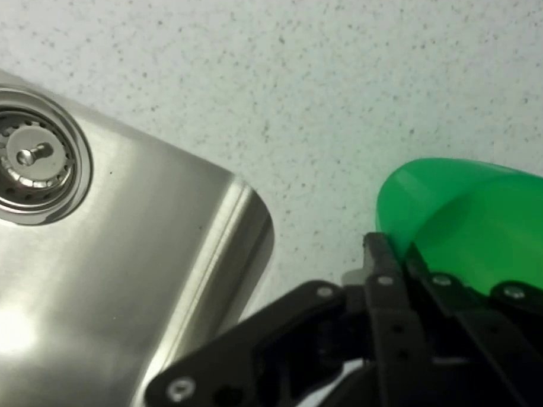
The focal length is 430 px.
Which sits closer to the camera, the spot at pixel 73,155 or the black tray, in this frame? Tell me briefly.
I don't see a black tray.
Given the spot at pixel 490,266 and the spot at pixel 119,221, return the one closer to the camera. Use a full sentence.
In the comparison between the spot at pixel 490,266 and the spot at pixel 119,221, the closer to the camera is the spot at pixel 490,266.
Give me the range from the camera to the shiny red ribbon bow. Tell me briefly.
I can't see the shiny red ribbon bow here.
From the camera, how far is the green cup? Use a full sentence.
The camera sees the green cup at a depth of 19.0 centimeters.
